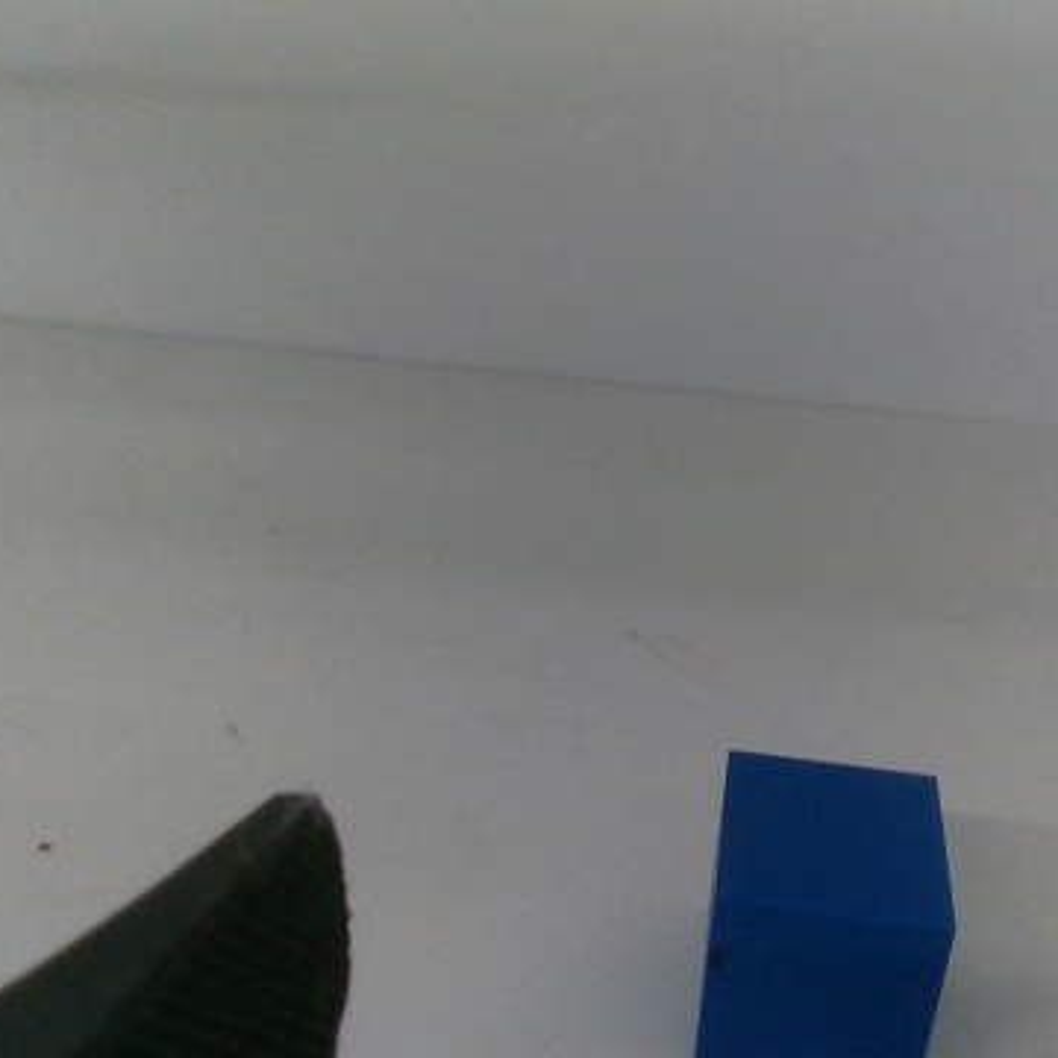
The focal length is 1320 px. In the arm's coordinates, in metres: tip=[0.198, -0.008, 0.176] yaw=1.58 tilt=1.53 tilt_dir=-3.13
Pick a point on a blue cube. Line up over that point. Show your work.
Blue cube: pixel (833, 900)
Spot straight below the gripper: below the picture
Offset right in the picture: about 0.030 m
Offset up in the picture: about 0.121 m
Picture right, in the arm's axes = (cos(yaw), sin(yaw)) = (cos(1.58), sin(1.58)) = (-0.009, 1.000)
Picture up, in the arm's axes = (-sin(yaw), cos(yaw)) = (-1.000, -0.009)
Move = offset right * picture right + offset up * picture up = 0.030 * (-0.009, 1.000) + 0.121 * (-1.000, -0.009) = (-0.121, 0.029) m
New position = tip + move = (0.198, -0.008) + (-0.121, 0.029) = (0.077, 0.021) m
Distance to move = sqrt((-0.121)^2 + 0.029^2) = 0.124 m
Already lined up (within 0.02 m)? 0.124 >= 0.02, so no
